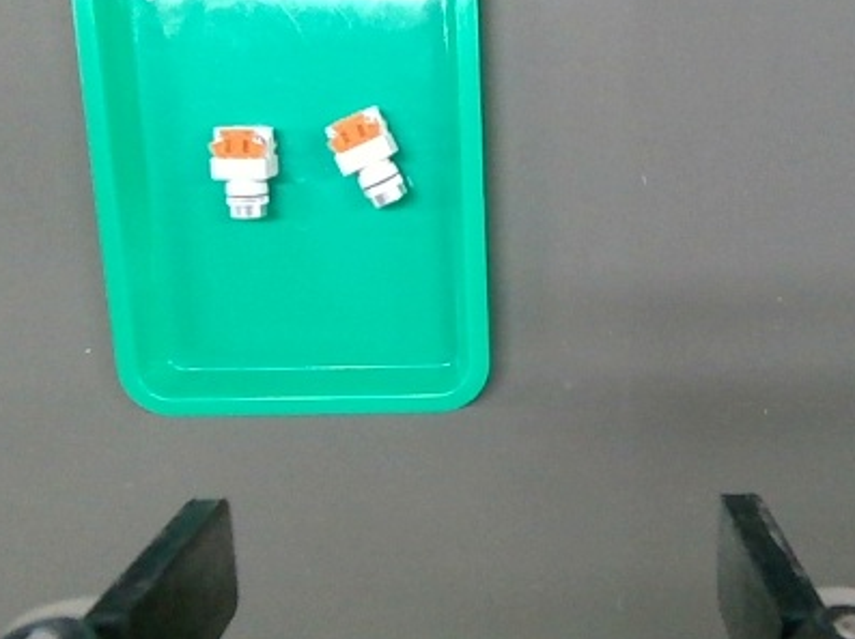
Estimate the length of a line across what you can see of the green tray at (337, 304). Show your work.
Actual size ≈ 26.2 cm
Edge pixels: (95, 176), (480, 163)
Size in the image = √((480 − 95)² + (176 − 163)²) = 385 px
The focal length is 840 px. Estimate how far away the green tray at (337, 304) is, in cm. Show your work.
Depth = focal length × actual size / size in the image = 840 × 26.2 / 385 = 57.2 cm
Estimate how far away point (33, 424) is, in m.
0.63
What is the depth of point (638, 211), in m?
0.59
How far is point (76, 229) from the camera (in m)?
0.60
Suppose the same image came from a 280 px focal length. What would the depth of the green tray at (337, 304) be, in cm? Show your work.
Depth = focal length × actual size / size in the image = 280 × 26.2 / 385 = 19.1 cm
